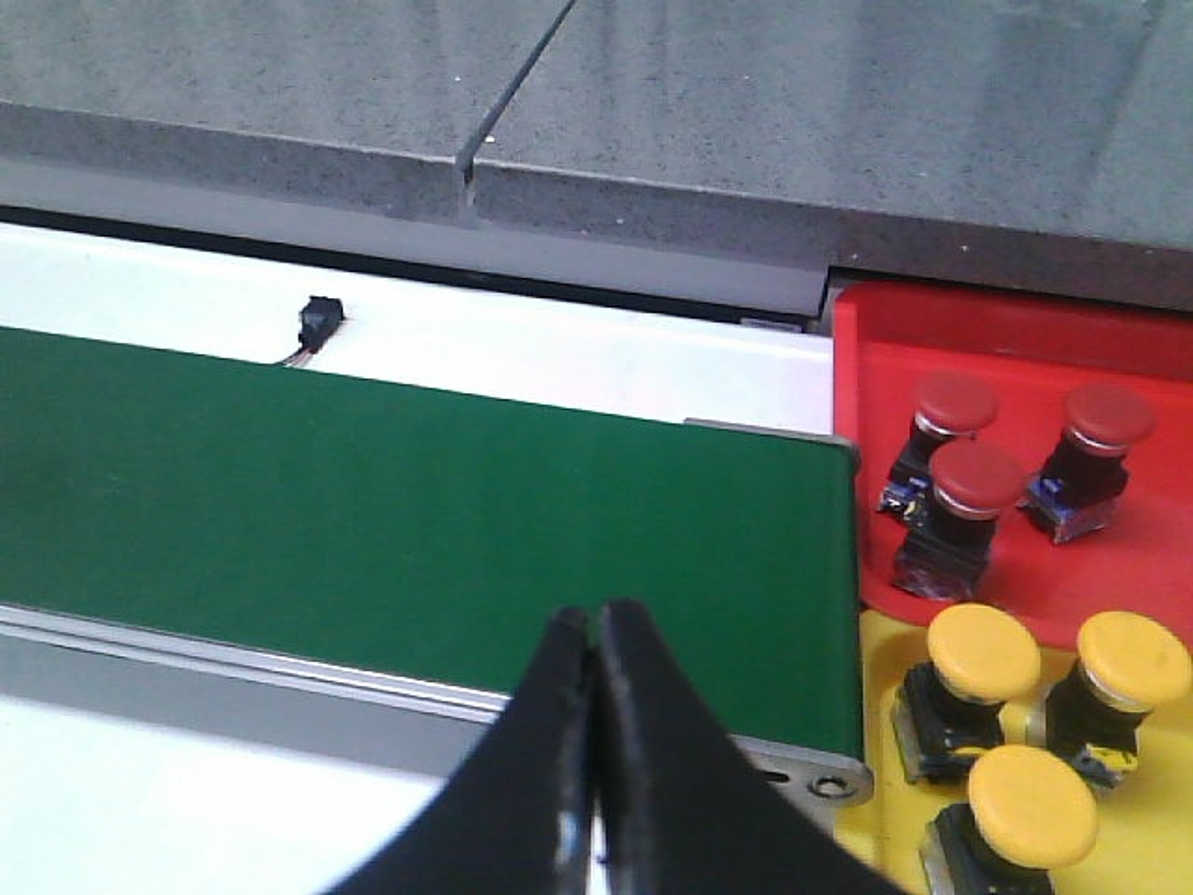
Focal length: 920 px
Give me the depth of the red button at (955, 401). Use centimetres. Answer in a sentence.
Answer: The distance between the lens and the red button at (955, 401) is 41.8 cm.
Width of the red button at (955, 401) please. Use centimetres. Answer in a sentence.
Answer: The width of the red button at (955, 401) is 3.5 cm.
Say which is more distant from the camera: the yellow button at (1029, 800) or the yellow tray at (1141, 856). Answer in a sentence.
Answer: From the camera's viewpoint, the farther of the yellow button at (1029, 800) and the yellow tray at (1141, 856) is the yellow tray.
Distance of the red button at (955, 401) relative to the yellow button at (1029, 800), in centimetres? Answer in a sentence.
Answer: distance from the yellow button at (1029, 800) to the red button at (955, 401) is roughly 18.6 cm
